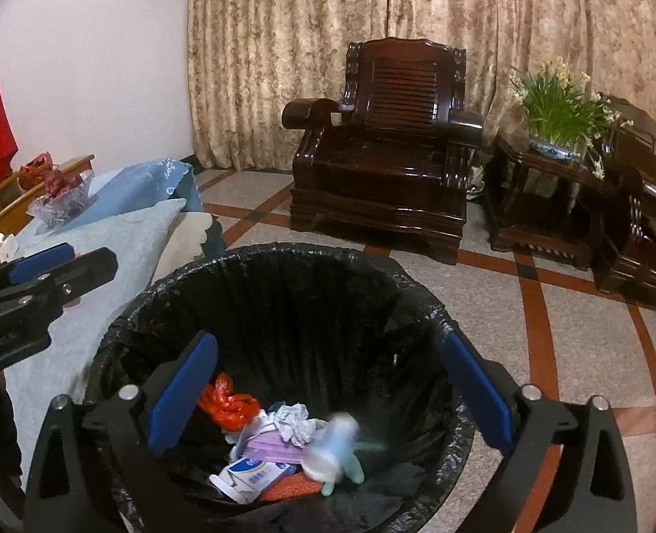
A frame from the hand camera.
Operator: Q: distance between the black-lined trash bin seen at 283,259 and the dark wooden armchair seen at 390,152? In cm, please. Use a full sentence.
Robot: The 3D distance between the black-lined trash bin seen at 283,259 and the dark wooden armchair seen at 390,152 comes to 118.0 cm.
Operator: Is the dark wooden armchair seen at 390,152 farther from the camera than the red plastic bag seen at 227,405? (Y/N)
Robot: Y
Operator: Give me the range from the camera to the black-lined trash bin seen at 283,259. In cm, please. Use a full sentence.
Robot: The black-lined trash bin seen at 283,259 is at a depth of 32.4 cm.
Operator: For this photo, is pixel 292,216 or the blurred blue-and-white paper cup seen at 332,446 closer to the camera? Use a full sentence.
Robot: Of the blurred blue-and-white paper cup seen at 332,446 and pixel 292,216, the one nearer the lens is the blurred blue-and-white paper cup seen at 332,446.
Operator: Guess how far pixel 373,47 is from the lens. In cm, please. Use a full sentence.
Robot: From the viewpoint of this photo, pixel 373,47 is 128.8 cm away.
